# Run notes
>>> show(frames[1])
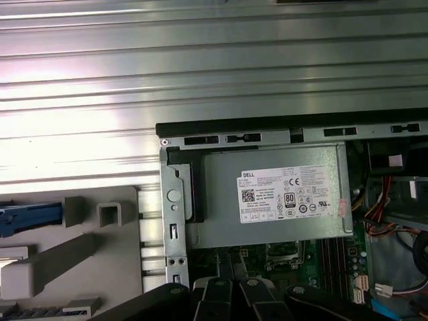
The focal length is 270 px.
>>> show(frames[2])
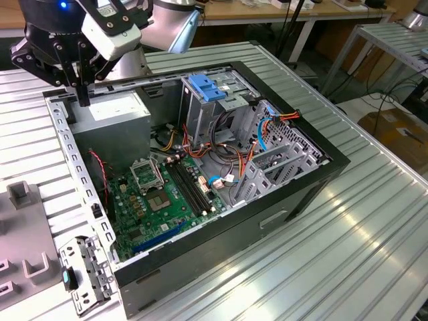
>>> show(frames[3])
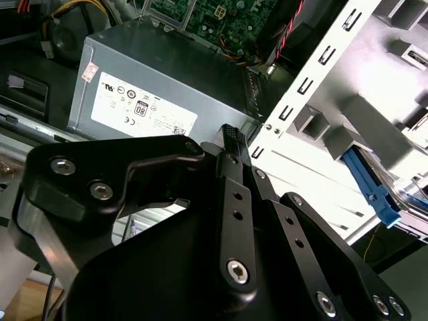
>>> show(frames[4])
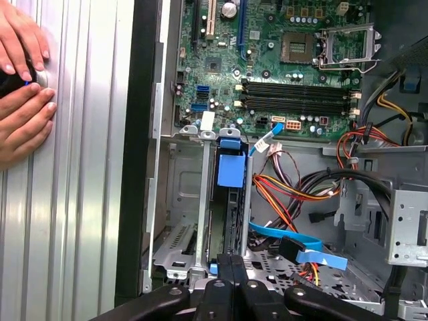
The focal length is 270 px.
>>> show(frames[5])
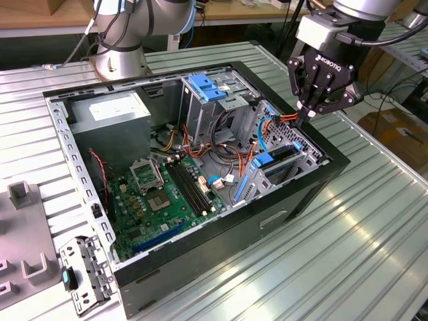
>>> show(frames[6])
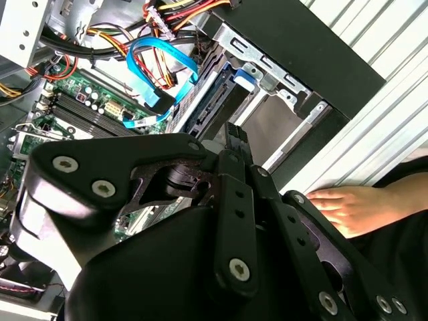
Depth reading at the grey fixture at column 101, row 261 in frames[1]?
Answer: 0.360 metres
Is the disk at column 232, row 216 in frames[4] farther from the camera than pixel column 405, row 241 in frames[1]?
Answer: No
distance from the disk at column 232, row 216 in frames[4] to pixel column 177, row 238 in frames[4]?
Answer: 0.101 metres
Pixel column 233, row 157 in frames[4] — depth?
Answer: 0.217 metres
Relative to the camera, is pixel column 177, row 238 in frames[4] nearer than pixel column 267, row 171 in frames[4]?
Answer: Yes
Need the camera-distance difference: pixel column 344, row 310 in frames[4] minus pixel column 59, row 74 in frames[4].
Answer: -0.288 metres
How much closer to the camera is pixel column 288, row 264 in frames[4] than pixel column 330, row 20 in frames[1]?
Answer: 0.096 metres
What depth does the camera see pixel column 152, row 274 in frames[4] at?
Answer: 0.214 metres
